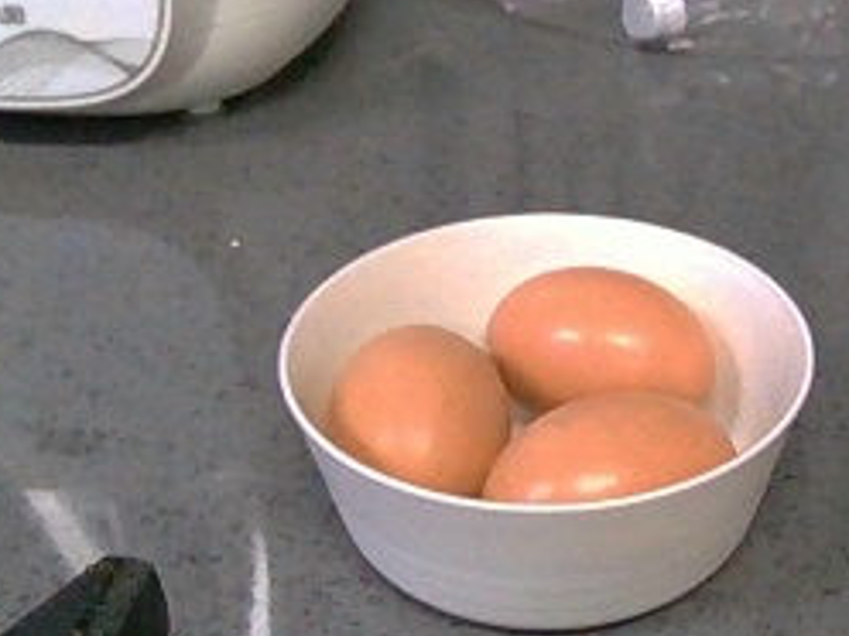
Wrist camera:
[INFO] the bowl at (484, 562) aperture needed (inches): 4.3
[INFO] estimated depth of the egg at (415, 408) (inches): 11.8
